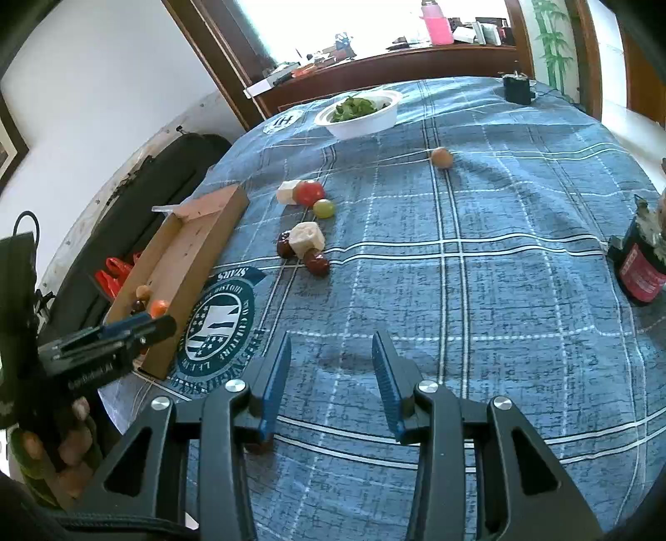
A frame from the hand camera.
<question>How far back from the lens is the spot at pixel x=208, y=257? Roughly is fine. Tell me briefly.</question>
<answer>299 mm from the camera.</answer>
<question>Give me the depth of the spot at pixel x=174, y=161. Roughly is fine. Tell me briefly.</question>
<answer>Somewhere near 1058 mm.</answer>
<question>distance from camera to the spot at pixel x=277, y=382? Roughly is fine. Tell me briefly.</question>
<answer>86 mm, roughly.</answer>
